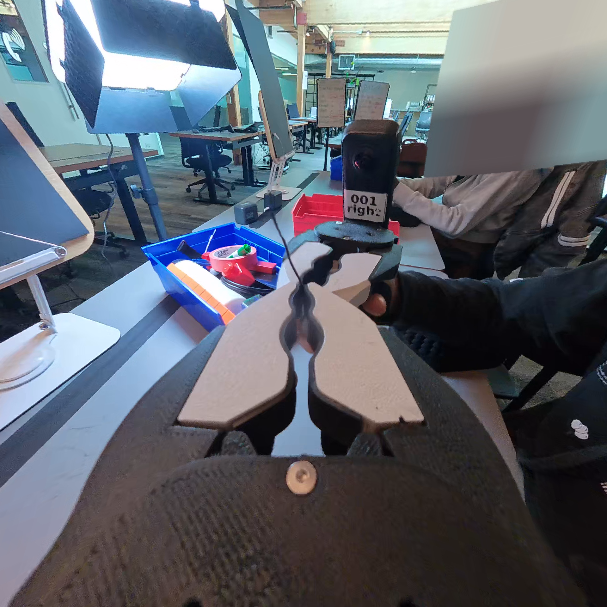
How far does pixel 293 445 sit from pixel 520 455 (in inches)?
10.64

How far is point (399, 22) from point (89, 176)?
6.169m

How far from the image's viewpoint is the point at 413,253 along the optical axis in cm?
74.3

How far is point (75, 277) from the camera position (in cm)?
183.3

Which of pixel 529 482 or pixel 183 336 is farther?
pixel 183 336

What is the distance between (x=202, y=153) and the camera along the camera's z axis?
3.178 m

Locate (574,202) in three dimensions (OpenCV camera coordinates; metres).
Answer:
(0.853, -0.317, 0.801)

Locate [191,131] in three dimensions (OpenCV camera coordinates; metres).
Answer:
(-1.365, -2.091, 3.093)

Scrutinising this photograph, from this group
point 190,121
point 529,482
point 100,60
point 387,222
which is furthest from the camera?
point 190,121

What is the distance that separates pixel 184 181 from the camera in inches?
162.36

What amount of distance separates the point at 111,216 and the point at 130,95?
293.6cm

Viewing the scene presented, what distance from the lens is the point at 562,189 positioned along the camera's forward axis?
79.8 centimetres

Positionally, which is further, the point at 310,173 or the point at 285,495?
the point at 310,173

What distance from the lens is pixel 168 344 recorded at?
0.436m

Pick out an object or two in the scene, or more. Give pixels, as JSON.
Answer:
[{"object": "thin black cable tie", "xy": [288, 253]}]

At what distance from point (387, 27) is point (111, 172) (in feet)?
19.953

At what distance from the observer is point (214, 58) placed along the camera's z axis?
0.373m

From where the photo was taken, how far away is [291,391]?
0.237 ft
